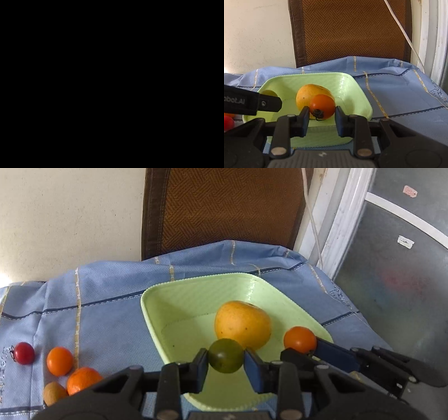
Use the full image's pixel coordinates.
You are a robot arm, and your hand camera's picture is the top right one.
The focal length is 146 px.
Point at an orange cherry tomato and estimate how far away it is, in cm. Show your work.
Location: (323, 106)
Edge pixels: (319, 119), (325, 95)
Size in the image = √((325 − 319)² + (119 − 95)²) = 25 px
Physical size ≈ 2.4 cm
Depth = focal length × physical size ÷ size in the image = 146 × 2.4 ÷ 25 = 14.0 cm
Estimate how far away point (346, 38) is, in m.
0.41
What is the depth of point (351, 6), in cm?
37.0
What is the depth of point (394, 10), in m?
0.37
